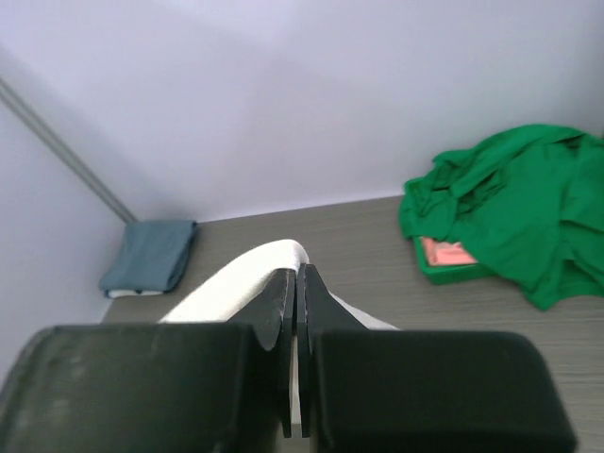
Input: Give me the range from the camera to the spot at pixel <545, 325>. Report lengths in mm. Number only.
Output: 563
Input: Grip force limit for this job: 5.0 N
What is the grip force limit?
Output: 5.0 N
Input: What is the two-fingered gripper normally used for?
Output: Grasping and holding objects
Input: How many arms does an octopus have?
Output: An octopus has eight arms.
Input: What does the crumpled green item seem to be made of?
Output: Fabric
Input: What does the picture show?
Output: A dark gripper is held over a brownish-grey surface, with a white item just beyond it, a folded dark blue-grey cloth at the left, and green cloth partly covering a green container at the right, against pale walls.
